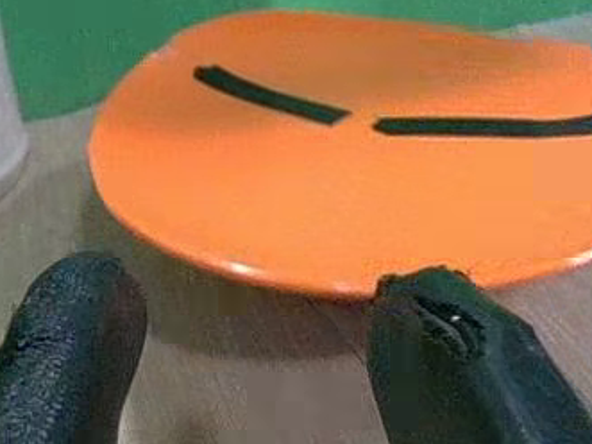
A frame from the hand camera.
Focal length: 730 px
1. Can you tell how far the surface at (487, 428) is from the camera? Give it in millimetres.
About 69 millimetres
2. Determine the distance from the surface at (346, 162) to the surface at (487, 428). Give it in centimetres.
About 21.7 centimetres
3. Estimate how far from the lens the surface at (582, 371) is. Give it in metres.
About 0.276 metres
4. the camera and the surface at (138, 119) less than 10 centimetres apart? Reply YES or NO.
NO
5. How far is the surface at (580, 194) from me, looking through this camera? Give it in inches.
About 9.8 inches
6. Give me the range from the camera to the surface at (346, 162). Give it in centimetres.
About 28.1 centimetres
